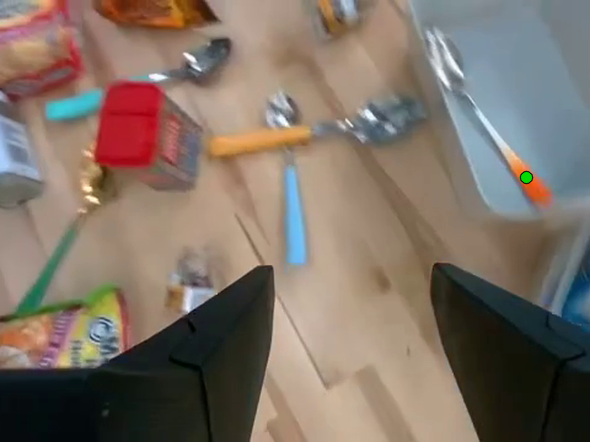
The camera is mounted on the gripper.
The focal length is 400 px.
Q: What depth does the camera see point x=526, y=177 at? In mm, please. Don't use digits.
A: Three hundred twenty-four millimetres.
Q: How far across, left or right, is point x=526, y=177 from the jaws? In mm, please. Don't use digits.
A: One hundred fifty-three millimetres right.
